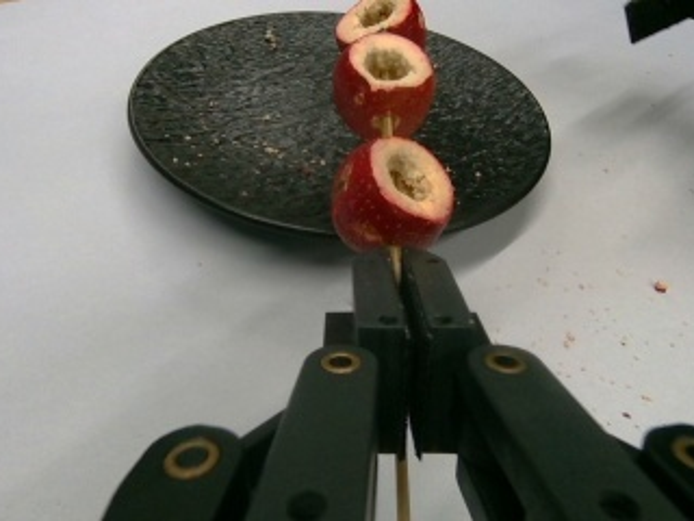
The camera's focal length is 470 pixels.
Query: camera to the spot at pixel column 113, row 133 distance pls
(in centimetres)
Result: About 23.8 centimetres.
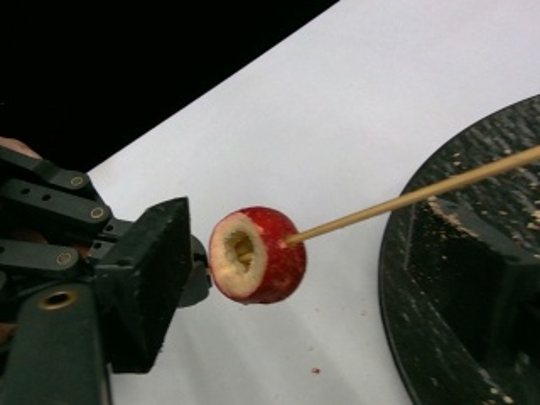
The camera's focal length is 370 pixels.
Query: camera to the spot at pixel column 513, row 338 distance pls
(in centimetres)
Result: About 7.0 centimetres.
